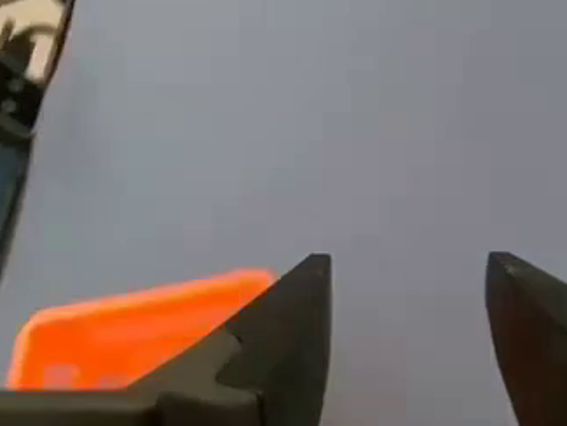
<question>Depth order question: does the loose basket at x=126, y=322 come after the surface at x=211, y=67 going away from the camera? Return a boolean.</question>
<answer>False</answer>
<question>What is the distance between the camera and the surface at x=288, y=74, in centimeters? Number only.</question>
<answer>32.9</answer>
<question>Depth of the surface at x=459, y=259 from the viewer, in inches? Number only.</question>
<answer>9.4</answer>
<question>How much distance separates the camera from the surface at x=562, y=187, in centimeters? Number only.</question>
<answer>23.2</answer>
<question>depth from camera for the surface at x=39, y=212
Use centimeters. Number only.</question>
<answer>36.7</answer>
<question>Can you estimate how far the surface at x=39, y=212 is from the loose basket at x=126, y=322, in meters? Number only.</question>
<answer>0.141</answer>
